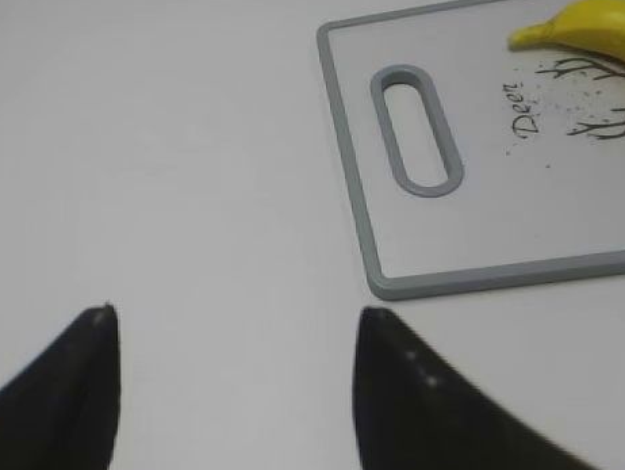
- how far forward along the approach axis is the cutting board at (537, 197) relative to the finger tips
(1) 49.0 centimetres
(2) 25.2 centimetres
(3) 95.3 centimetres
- (2)
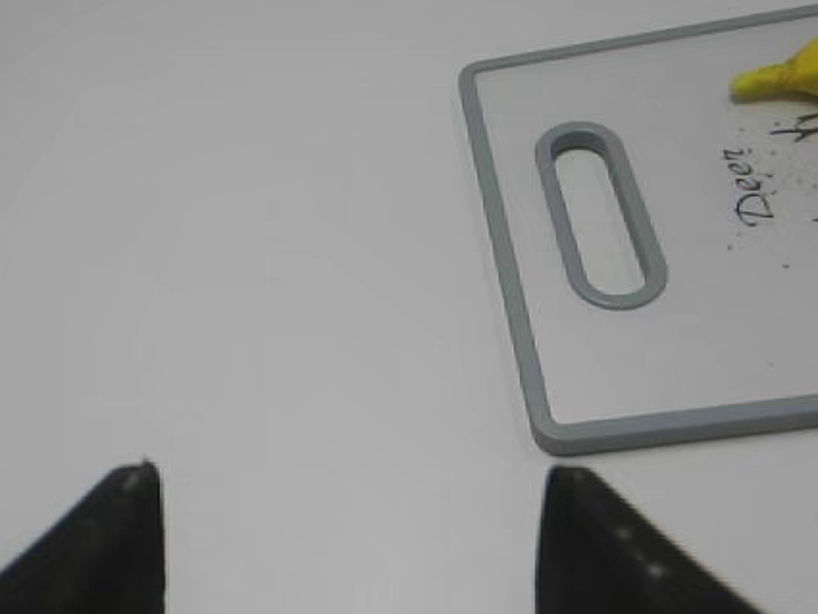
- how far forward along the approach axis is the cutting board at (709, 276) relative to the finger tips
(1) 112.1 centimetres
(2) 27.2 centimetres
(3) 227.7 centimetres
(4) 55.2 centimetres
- (2)
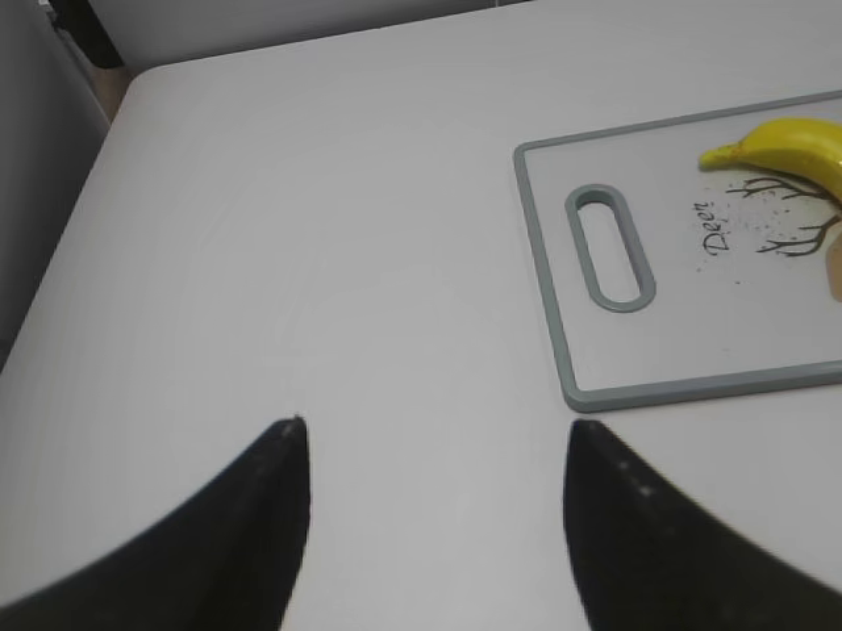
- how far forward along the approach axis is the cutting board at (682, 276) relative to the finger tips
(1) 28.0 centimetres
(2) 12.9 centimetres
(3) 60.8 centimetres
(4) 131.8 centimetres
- (1)
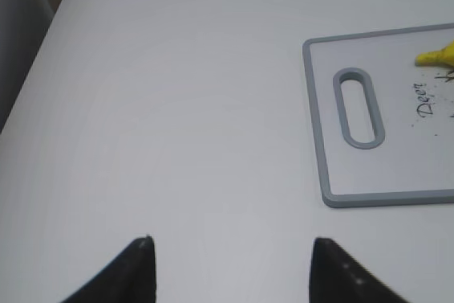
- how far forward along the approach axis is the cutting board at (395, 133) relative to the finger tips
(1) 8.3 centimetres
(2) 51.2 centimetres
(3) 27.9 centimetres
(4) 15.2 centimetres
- (3)
